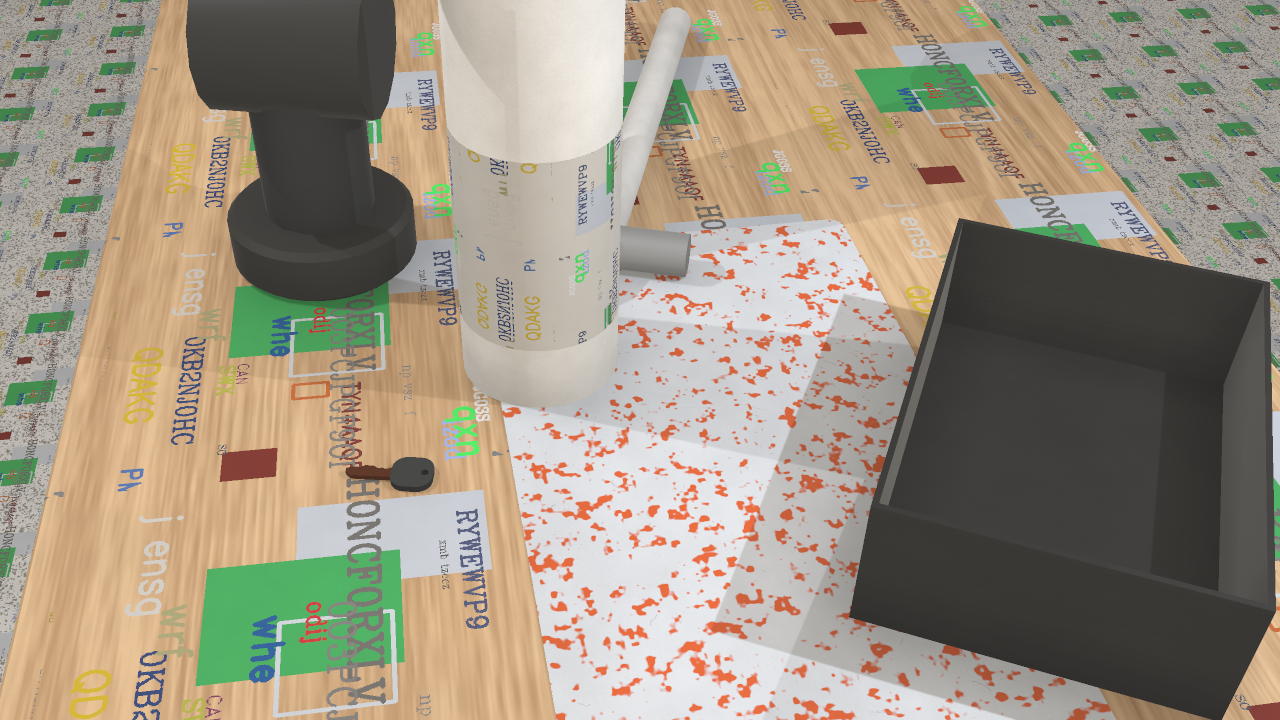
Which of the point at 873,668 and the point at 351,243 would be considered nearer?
the point at 873,668

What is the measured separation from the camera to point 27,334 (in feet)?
7.08

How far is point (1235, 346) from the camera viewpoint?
0.75 meters

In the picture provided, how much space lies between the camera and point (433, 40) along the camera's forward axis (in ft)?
3.53

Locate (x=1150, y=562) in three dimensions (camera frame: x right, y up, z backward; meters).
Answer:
(0.249, -0.099, -0.662)

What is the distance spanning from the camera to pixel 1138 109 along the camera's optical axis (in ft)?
9.29

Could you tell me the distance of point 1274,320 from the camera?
2279 millimetres

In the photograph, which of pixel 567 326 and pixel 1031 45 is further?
pixel 1031 45

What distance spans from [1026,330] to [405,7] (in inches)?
23.67

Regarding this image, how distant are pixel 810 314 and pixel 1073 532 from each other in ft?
0.69

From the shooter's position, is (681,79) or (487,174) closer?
(487,174)

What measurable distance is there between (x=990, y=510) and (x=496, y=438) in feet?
0.85

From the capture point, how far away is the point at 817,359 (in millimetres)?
780

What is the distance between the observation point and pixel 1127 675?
0.60 m

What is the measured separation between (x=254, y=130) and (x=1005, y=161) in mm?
513

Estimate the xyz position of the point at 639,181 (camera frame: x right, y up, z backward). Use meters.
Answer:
(0.000, 0.118, -0.893)

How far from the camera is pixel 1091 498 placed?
0.69m
